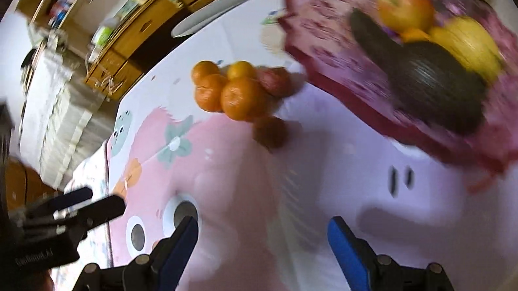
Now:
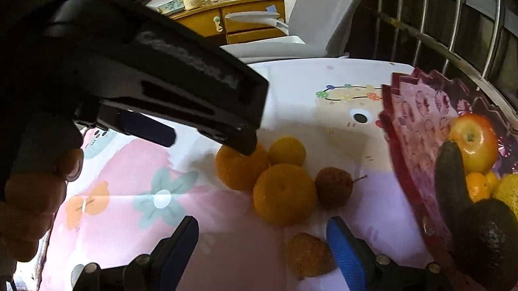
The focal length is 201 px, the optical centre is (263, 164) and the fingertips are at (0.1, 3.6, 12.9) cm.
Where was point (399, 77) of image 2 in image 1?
out of view
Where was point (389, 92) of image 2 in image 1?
out of view
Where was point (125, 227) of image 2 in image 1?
[157, 176]
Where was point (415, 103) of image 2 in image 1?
out of view
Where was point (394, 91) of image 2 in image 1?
out of view
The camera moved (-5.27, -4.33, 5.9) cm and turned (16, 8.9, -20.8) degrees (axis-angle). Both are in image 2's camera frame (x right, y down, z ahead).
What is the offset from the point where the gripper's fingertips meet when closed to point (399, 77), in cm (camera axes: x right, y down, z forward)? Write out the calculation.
Match in image 1: out of view, so can't triangulate
Depth by eye ≈ 14.4 cm
Right of the camera ≈ 12.9 cm
Down from the camera ≈ -8.3 cm
Offset = (right, down, depth) − fingertips = (12.9, -8.3, 14.4) − (0.1, 3.6, 12.9) = (12.8, -11.9, 1.5) cm
Between the fingers? no
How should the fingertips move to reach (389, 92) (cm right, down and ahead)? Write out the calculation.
Match in image 1: out of view, so can't triangulate
Depth by eye ≈ 13.0 cm
Right of the camera ≈ 10.1 cm
Down from the camera ≈ -5.8 cm
Offset = (right, down, depth) − fingertips = (10.1, -5.8, 13.0) − (0.1, 3.6, 12.9) = (10.0, -9.4, 0.1) cm
Between the fingers? no
